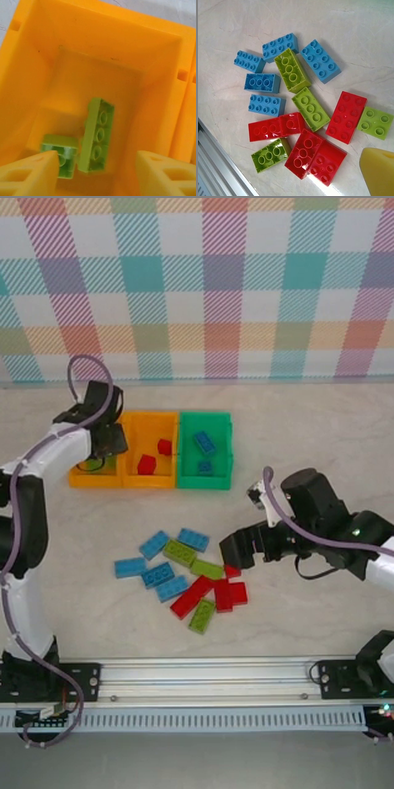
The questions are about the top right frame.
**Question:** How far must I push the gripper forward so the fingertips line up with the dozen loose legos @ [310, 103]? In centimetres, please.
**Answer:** Estimated 15.7 cm.

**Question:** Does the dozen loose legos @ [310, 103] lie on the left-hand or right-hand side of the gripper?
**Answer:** Right, I think.

